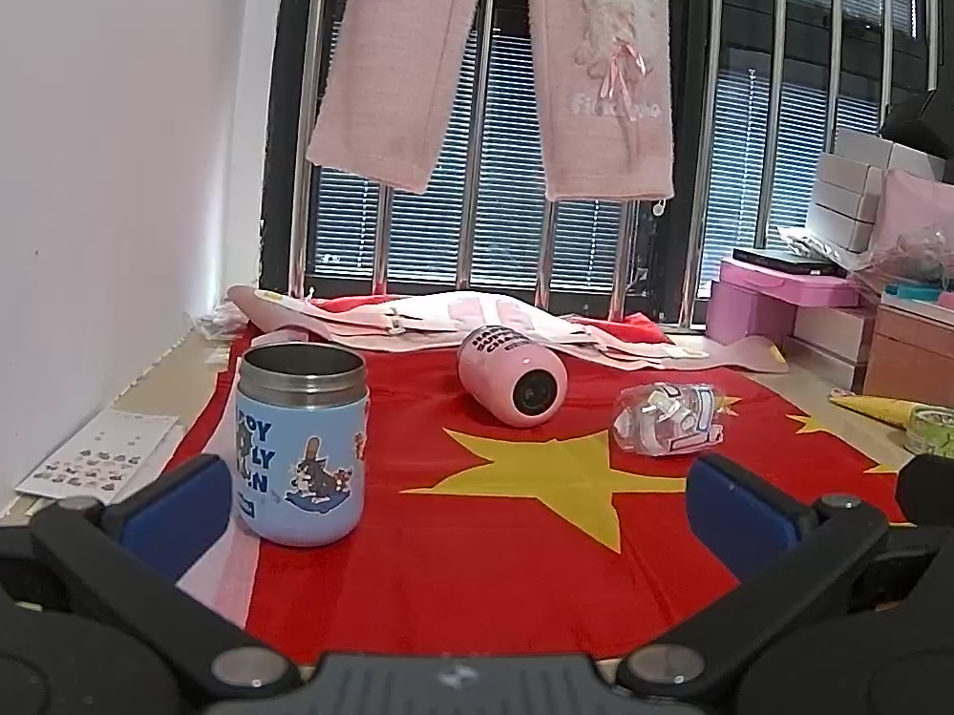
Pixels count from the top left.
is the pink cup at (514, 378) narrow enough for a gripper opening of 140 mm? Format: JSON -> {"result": true}
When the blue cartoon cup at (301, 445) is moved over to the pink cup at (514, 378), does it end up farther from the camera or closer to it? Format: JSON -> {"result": "farther"}
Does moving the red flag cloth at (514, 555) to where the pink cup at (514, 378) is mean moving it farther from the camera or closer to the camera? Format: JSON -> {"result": "farther"}
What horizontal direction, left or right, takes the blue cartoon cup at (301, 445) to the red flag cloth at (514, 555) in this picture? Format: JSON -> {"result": "right"}
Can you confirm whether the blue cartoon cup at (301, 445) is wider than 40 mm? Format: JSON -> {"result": true}
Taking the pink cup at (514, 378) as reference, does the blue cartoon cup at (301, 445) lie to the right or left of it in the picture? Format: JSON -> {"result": "left"}
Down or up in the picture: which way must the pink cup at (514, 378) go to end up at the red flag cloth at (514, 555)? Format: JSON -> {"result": "down"}
